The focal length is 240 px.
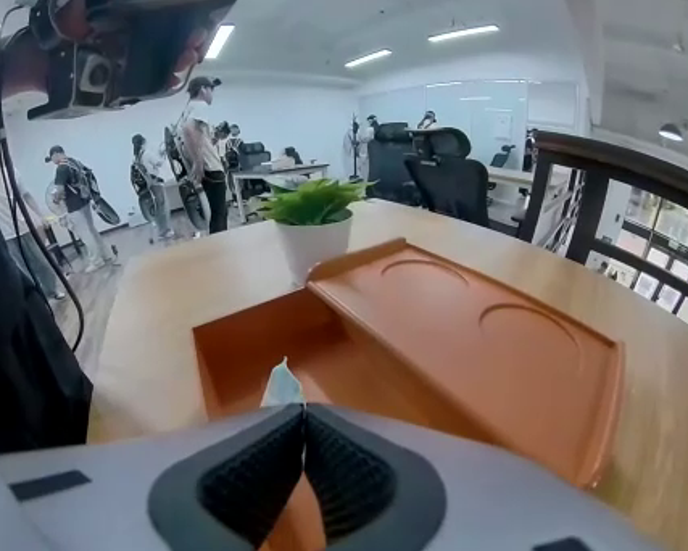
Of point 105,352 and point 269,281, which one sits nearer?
point 105,352

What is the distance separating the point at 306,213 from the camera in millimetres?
302

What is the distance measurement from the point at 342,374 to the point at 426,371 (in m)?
0.10

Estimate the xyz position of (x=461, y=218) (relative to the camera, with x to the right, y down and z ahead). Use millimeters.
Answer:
(669, -320, 1327)

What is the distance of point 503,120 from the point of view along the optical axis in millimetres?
3875

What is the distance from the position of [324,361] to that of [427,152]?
1.20 meters

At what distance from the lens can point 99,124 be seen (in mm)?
2676

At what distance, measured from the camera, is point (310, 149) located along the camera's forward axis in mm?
5132

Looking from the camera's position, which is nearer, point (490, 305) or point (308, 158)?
point (490, 305)

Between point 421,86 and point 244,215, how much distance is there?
4.59 metres

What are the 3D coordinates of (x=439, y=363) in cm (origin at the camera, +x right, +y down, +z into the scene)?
(6.0, 5.4, 14.5)

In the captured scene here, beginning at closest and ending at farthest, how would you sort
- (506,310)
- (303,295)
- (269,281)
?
(506,310)
(303,295)
(269,281)

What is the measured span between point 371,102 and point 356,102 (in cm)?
37.8

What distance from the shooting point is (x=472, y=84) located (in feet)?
12.80

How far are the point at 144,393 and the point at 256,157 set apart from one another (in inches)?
145.54

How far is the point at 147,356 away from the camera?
0.711 feet

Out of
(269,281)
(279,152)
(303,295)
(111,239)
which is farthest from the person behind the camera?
(279,152)

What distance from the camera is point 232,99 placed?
3.90 metres

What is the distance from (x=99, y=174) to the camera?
298.7cm

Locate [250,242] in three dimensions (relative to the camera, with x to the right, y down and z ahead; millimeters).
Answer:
(-216, -79, 537)

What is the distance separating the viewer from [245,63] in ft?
12.22

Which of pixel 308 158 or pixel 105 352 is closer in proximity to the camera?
pixel 105 352

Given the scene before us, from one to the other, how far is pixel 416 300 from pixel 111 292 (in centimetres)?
275.4
